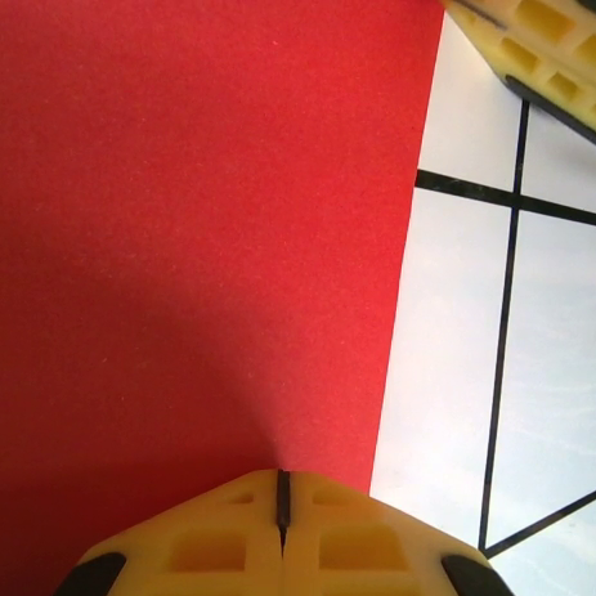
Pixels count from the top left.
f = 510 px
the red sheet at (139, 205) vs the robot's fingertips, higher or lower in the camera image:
higher
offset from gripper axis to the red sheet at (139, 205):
21 millimeters to the left, 53 millimeters up
